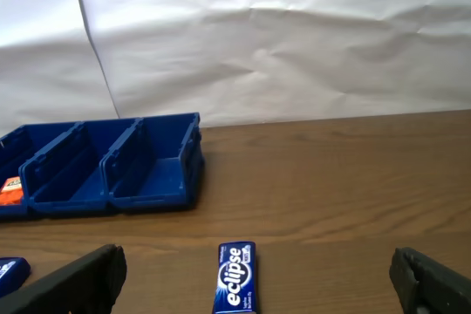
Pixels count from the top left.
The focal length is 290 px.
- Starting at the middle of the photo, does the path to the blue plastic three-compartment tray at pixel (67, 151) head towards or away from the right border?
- away from
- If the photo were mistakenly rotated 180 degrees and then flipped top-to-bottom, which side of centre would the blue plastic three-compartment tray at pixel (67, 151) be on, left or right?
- right
